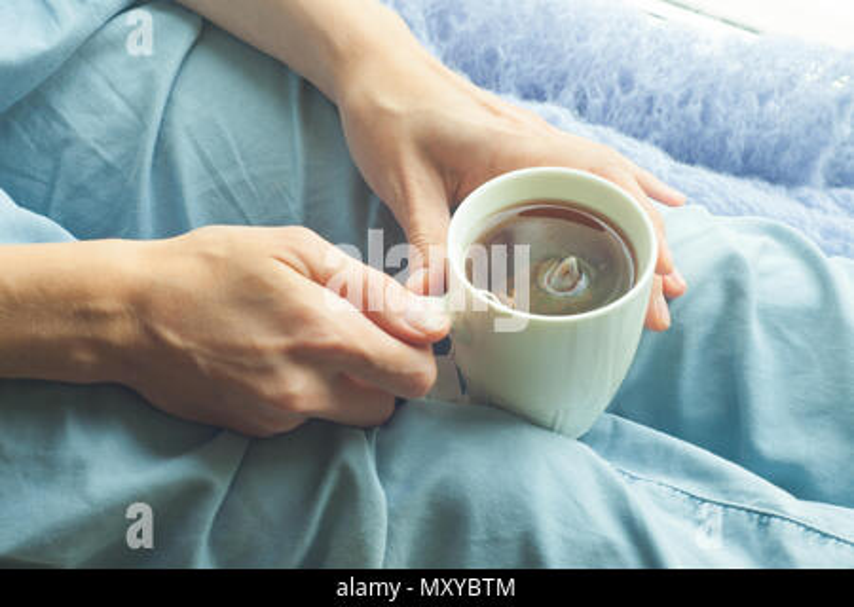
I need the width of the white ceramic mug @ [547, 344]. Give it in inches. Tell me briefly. A grasp on the white ceramic mug @ [547, 344] requires a jaw opening of about 3.1 in.
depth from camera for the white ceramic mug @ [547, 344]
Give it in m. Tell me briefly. In this image, the depth of the white ceramic mug @ [547, 344] is roughly 0.492 m.
